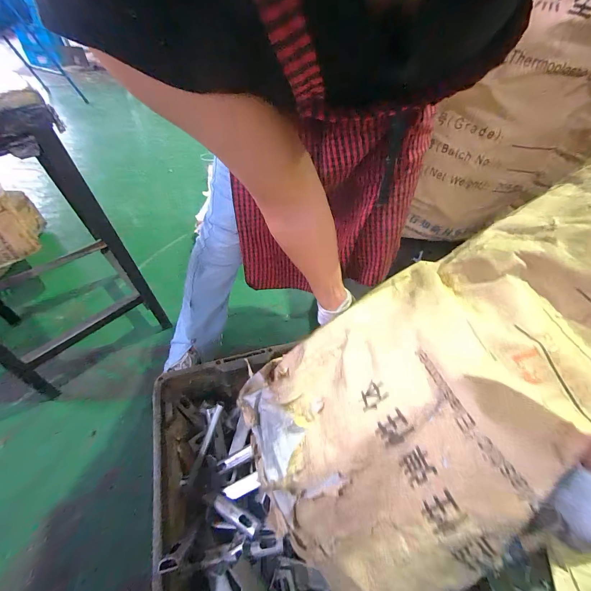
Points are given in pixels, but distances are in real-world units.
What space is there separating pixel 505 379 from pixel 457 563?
197 mm

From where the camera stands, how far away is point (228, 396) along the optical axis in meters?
0.696

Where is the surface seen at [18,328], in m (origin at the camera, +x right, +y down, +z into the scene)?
(-0.783, 0.092, 0.802)

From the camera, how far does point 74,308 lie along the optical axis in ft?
3.238

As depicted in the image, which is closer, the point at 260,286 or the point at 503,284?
the point at 503,284

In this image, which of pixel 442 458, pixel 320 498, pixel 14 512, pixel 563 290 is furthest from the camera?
pixel 14 512

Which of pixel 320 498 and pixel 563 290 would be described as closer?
pixel 563 290

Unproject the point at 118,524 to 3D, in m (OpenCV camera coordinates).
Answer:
(-0.352, 0.455, 0.564)

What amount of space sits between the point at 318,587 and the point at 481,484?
377 millimetres

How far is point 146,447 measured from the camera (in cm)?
65.0

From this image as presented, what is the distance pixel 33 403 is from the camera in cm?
69.1

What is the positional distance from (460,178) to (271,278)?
457 mm

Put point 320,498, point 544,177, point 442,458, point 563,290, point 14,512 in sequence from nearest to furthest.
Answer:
1. point 442,458
2. point 563,290
3. point 320,498
4. point 14,512
5. point 544,177

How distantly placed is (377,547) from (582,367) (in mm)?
315

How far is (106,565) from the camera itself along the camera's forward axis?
521 mm

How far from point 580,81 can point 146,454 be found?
1115 millimetres

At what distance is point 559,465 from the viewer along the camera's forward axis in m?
0.251

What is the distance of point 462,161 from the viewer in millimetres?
582

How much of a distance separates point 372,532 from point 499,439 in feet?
0.665

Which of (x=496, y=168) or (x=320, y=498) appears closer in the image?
(x=320, y=498)

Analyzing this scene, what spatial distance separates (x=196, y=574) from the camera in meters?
0.481

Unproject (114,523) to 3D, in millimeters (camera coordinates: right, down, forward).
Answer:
(-361, 454, 565)

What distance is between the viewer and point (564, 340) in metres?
0.325
